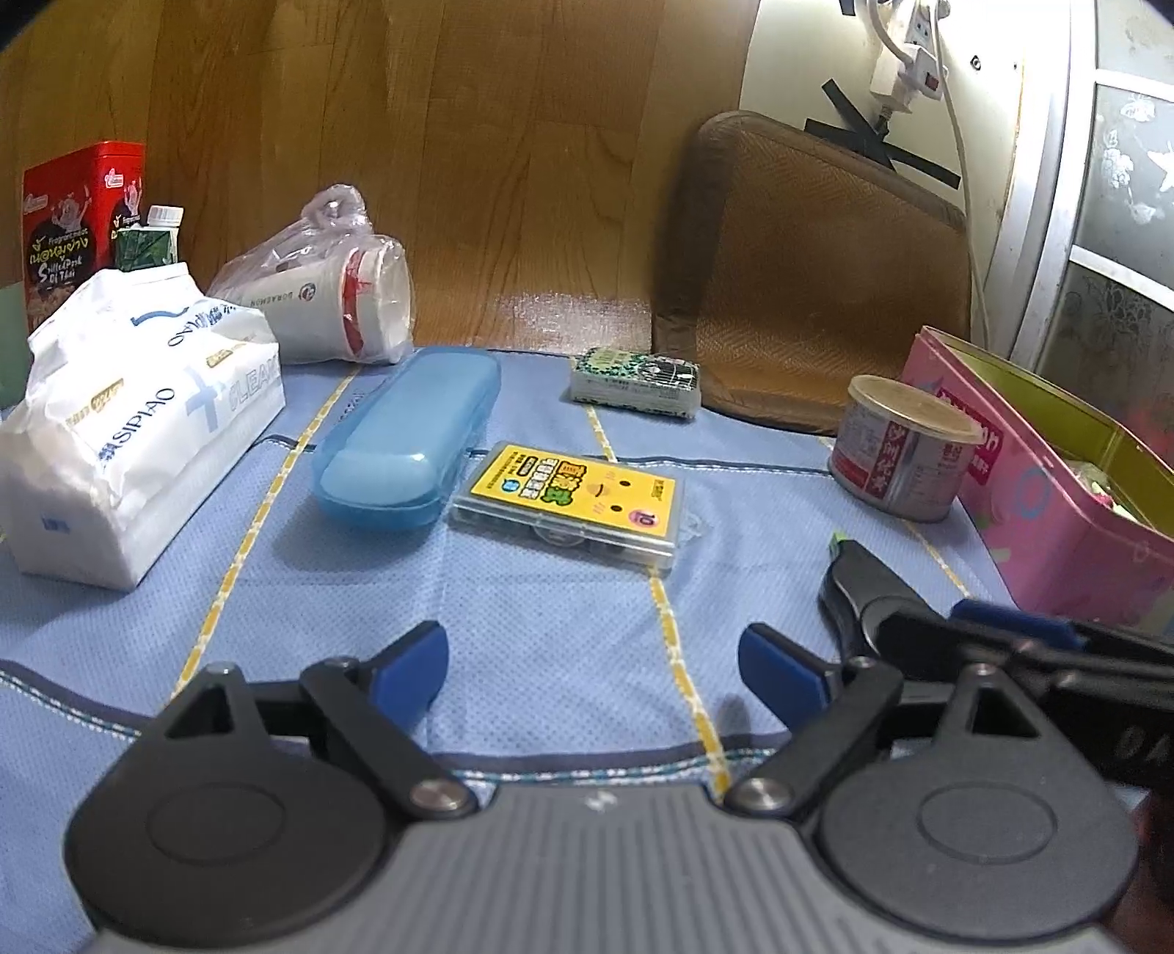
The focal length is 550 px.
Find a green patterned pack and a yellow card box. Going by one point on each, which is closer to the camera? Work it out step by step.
Green patterned pack: pixel (634, 382), depth ≈ 30.4 cm
Yellow card box: pixel (579, 505), depth ≈ 20.2 cm
Depths: 20.2 < 30.4
Closer: yellow card box
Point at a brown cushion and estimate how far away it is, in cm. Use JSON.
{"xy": [815, 271], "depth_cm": 42.3}
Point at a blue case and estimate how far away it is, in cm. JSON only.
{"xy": [412, 439], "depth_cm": 18.8}
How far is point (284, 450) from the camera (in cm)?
22.2
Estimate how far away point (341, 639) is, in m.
0.143
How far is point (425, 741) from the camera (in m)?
0.121
